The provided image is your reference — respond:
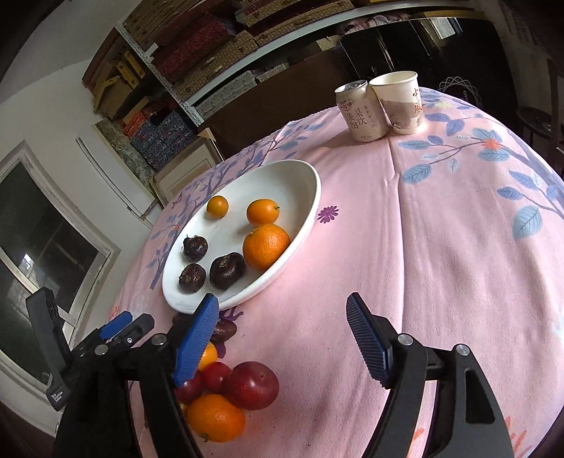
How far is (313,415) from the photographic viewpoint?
112 mm

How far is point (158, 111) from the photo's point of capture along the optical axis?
3.967 ft

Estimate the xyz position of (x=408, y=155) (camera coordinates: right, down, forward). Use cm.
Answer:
(15.2, -10.3, 21.9)

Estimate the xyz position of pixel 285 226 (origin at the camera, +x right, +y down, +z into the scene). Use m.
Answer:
(0.002, -0.016, 0.253)

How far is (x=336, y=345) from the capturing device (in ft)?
0.464

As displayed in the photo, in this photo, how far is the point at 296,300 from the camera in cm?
18.8

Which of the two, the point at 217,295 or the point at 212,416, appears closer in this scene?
the point at 212,416

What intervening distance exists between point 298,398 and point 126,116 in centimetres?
184.5

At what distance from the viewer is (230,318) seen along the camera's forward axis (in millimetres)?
216

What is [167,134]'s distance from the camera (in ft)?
3.955

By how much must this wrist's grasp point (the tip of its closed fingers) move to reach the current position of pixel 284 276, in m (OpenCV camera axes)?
(-0.001, -0.001, 0.084)

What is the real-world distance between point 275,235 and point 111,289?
1.358m

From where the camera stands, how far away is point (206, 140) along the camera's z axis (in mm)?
1097

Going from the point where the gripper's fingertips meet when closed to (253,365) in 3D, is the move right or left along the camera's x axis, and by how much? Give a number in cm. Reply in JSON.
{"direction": "left", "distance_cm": 2.3}

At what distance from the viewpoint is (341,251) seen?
19.6 cm

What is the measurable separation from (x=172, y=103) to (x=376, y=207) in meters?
1.535

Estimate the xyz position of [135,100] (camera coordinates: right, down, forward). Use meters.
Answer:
(-1.077, -1.017, 1.051)

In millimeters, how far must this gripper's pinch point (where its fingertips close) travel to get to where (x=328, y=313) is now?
53

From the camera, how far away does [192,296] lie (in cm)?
25.1

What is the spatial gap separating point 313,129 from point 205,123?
95.3 cm

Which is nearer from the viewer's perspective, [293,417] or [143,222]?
[293,417]

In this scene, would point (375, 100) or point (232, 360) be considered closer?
point (232, 360)

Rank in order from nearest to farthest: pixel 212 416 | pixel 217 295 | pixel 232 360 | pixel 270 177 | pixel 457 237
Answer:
pixel 212 416 < pixel 457 237 < pixel 232 360 < pixel 217 295 < pixel 270 177

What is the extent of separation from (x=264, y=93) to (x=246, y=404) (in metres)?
1.186

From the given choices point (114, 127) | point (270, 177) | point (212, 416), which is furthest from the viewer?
point (114, 127)

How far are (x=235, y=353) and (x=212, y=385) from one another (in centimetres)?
4.4

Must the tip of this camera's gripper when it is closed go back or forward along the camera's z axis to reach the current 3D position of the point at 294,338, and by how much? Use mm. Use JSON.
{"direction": "forward", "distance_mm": 35}
